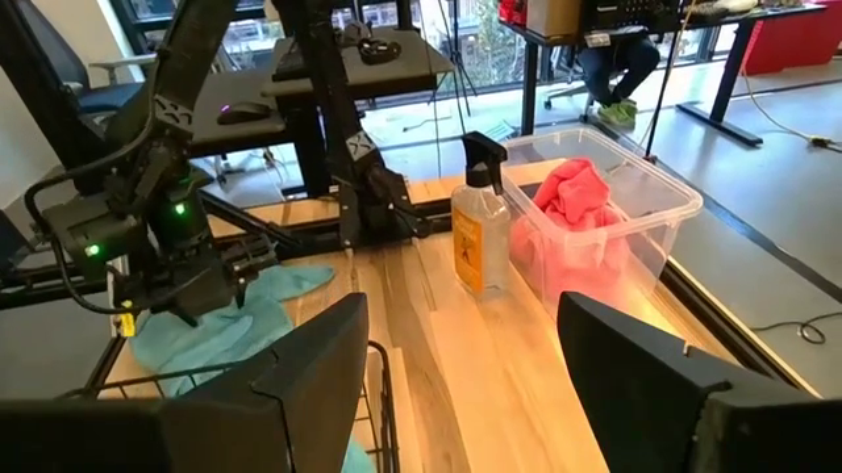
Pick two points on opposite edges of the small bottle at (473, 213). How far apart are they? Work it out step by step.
Physical size ≈ 7.5 cm
Endpoints: (451, 213), (509, 213)
Size in the image = 509 − 451 = 58 px
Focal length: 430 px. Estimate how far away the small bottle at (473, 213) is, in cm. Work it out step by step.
Distance = focal length × physical size ÷ size in the image = 430 × 7.5 ÷ 58 = 55.6 cm
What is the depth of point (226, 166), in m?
3.02
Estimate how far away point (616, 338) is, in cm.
7.9
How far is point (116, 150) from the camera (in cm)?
40.8
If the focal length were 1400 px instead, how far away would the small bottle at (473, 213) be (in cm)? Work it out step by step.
Distance = focal length × physical size ÷ size in the image = 1400 × 7.5 ÷ 58 = 181.0 cm
